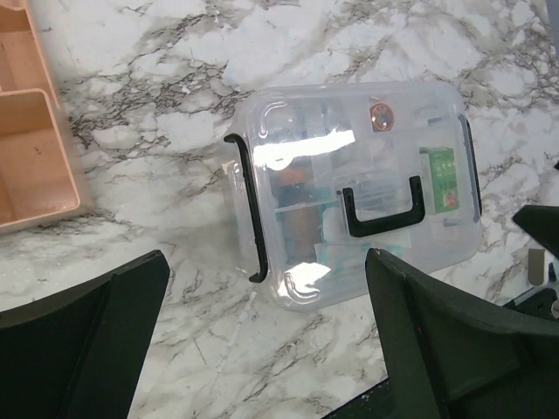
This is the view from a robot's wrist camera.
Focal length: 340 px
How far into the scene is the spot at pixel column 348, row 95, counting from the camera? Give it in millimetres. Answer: approx. 268mm
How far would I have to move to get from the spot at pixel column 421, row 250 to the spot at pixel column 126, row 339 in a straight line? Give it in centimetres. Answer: approx. 25.7cm
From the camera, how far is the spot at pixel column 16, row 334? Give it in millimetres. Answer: approx. 64mm
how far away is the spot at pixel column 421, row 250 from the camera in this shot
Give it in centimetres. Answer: approx. 29.9cm
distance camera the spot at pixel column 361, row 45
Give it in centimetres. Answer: approx. 43.2cm
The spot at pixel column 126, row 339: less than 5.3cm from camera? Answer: no
